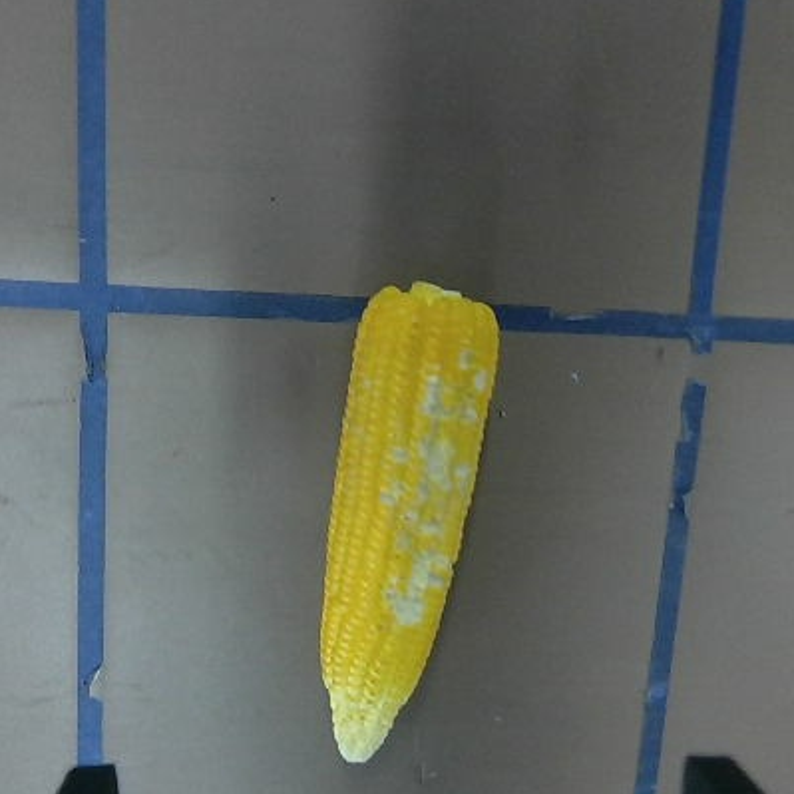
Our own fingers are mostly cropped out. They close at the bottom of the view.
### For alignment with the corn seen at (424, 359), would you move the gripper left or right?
Relative to my fingers, the corn seen at (424, 359) is on my right.

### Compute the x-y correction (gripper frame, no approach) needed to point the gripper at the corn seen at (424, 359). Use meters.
Aligning the claw with the corn seen at (424, 359) in the gripper frame takes 0.023m right and 0.073m up.

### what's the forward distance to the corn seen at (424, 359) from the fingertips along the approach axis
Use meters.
For the fingertips to be even with the corn seen at (424, 359), the arm must advance 0.167m.

